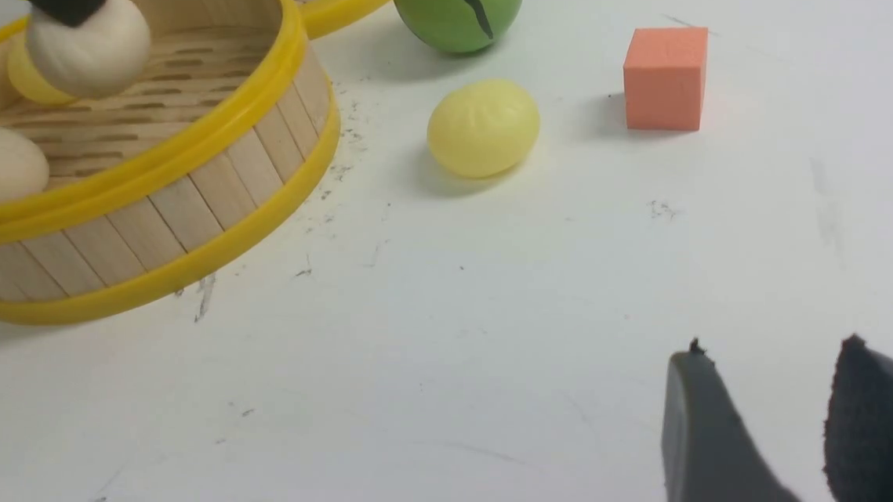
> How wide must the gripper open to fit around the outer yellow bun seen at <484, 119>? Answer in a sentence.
Side to side, the width of the outer yellow bun seen at <484, 119> is about 5.2 cm.
